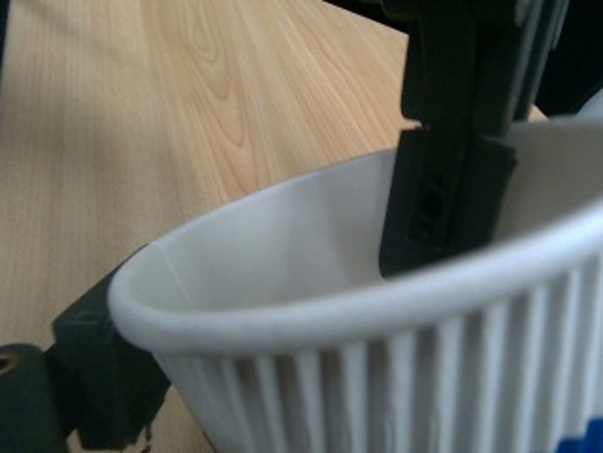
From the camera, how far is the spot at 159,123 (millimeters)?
Approximately 203 mm
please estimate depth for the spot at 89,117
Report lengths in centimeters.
Approximately 18.7 cm
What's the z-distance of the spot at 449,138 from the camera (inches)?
Approximately 2.7 in
